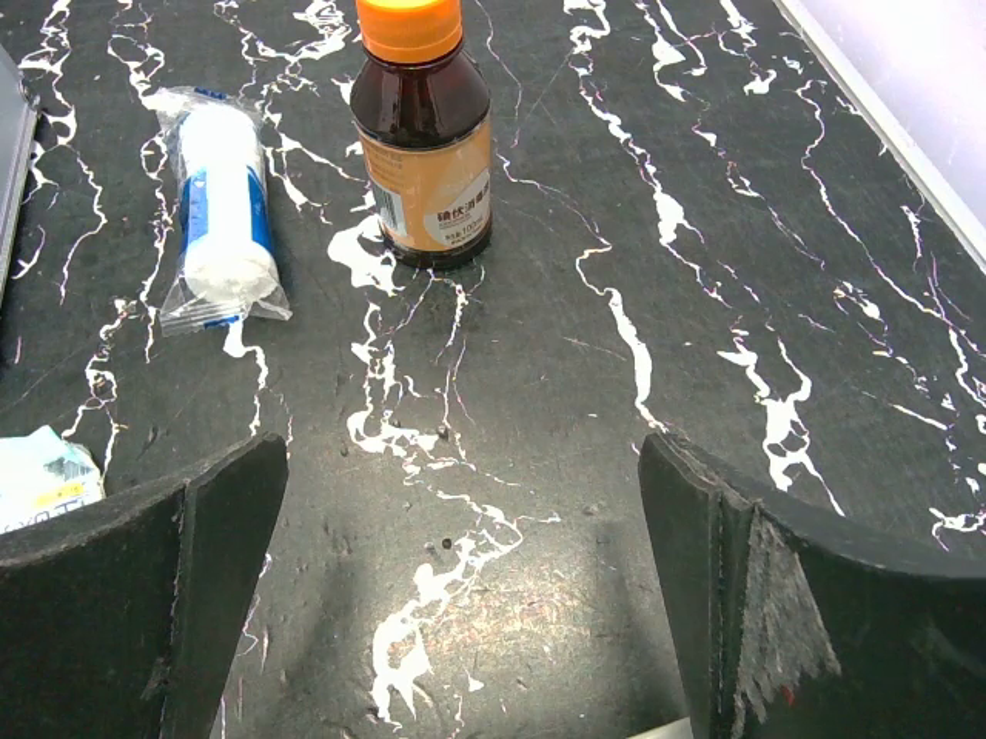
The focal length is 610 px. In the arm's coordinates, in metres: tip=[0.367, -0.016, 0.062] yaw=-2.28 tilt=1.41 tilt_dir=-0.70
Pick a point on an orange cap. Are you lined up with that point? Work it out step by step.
Orange cap: pixel (405, 31)
Going straight down, the gripper lands at: (470, 507)
Error right in the picture ≈ -0.014 m
Error up in the picture ≈ 0.100 m
Picture right, in the arm's axes = (cos(yaw), sin(yaw)) = (cos(-2.28), sin(-2.28)) = (-0.651, -0.759)
Picture up, in the arm's axes = (-sin(yaw), cos(yaw)) = (0.759, -0.651)
Move = error right * picture right + error up * picture up = -0.014 * (-0.651, -0.759) + 0.100 * (0.759, -0.651) = (0.085, -0.054) m
Goal = tip + move = (0.367, -0.016) + (0.085, -0.054) = (0.452, -0.070) m
Length of the move = sqrt(0.085^2 + (-0.054)^2) = 0.101 m
Lined up (within 0.02 m)? 0.101 >= 0.02, so no
